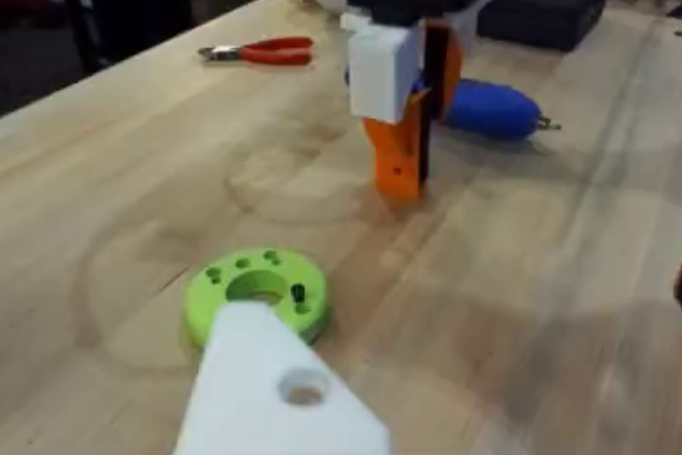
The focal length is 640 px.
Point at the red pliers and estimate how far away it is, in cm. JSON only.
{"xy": [286, 50], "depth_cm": 77.2}
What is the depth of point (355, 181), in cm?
54.1
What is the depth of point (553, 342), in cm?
39.3
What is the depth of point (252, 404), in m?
0.123
